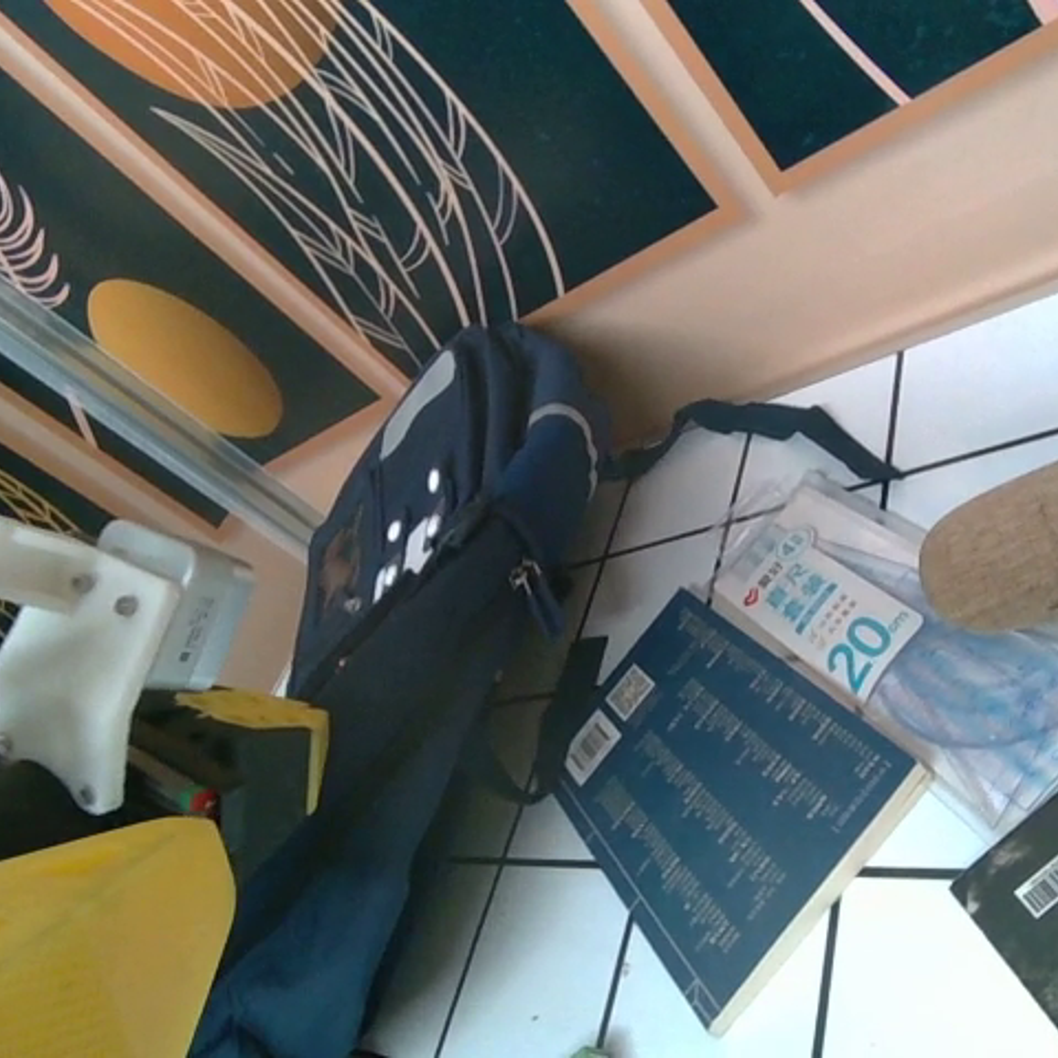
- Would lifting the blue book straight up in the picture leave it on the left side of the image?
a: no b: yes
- a: no
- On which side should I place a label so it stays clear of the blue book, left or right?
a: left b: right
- a: left
